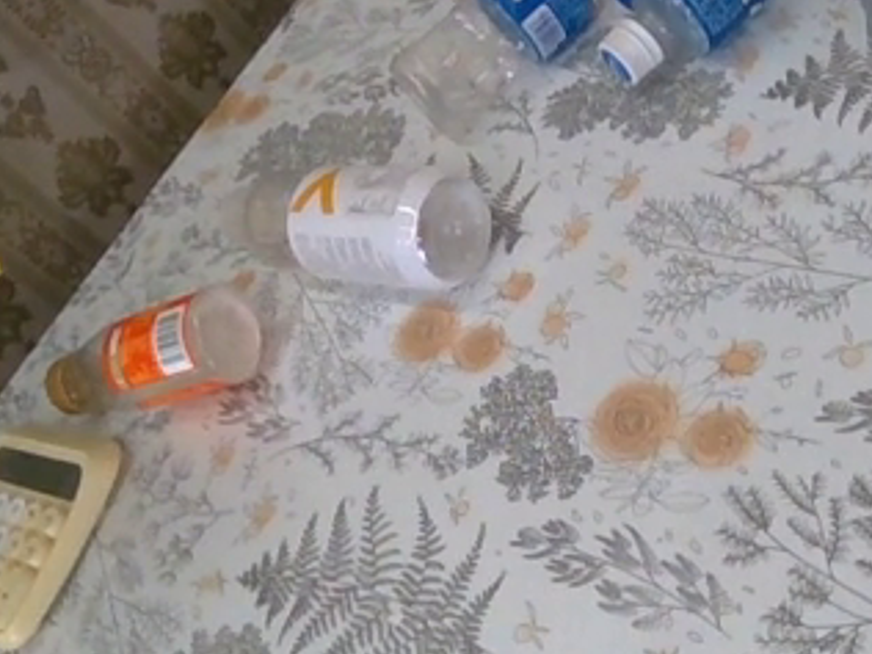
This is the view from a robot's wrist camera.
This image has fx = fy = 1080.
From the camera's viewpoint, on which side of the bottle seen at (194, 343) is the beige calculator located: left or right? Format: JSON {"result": "left"}
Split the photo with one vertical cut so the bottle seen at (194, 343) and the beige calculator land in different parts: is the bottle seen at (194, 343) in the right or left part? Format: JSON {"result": "right"}
